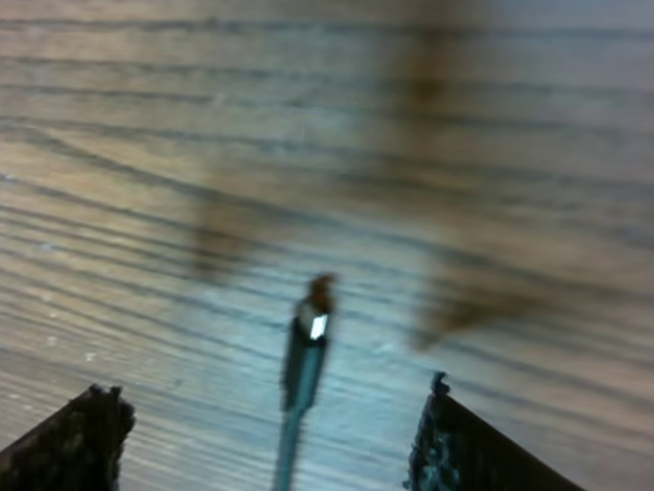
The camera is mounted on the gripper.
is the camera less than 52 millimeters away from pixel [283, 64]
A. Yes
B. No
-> B.
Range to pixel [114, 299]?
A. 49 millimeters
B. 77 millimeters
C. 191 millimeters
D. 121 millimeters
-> D.
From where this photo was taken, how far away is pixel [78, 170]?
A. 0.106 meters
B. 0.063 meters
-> A.
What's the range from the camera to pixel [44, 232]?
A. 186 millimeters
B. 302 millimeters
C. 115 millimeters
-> C.
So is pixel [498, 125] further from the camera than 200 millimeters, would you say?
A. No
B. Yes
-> A.
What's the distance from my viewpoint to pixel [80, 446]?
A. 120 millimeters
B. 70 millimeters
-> B.
